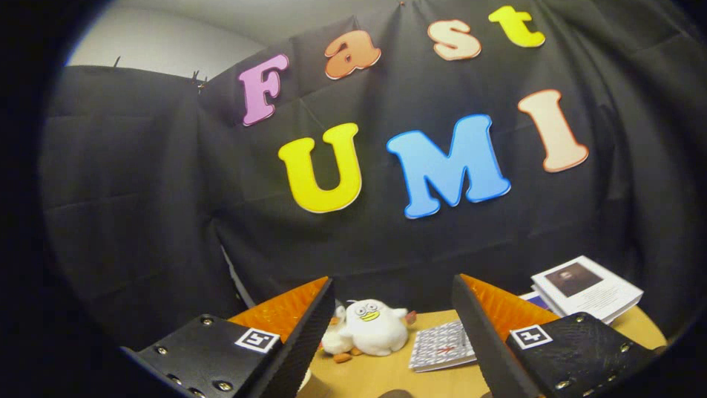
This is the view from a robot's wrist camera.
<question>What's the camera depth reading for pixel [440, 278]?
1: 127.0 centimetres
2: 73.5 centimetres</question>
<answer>2</answer>
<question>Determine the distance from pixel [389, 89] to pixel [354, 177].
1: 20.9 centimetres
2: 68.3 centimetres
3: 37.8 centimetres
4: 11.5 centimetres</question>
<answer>3</answer>
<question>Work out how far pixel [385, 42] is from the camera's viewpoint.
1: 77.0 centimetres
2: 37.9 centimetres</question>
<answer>1</answer>
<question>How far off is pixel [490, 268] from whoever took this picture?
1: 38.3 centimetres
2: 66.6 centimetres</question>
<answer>2</answer>
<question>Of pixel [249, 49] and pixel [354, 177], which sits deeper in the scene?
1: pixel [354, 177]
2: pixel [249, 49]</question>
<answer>2</answer>
